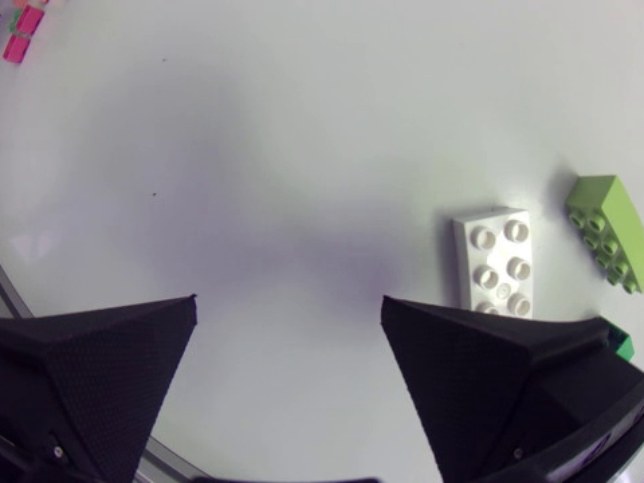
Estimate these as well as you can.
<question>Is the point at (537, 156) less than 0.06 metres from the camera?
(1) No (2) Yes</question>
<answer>1</answer>
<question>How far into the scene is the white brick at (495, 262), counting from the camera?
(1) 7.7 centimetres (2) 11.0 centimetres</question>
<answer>2</answer>
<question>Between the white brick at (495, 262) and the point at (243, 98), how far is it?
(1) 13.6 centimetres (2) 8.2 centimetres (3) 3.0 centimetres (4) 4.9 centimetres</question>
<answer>1</answer>
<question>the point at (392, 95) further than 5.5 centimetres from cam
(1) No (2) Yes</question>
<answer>2</answer>
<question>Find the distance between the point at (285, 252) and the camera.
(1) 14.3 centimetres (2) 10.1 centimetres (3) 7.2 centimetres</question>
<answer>1</answer>
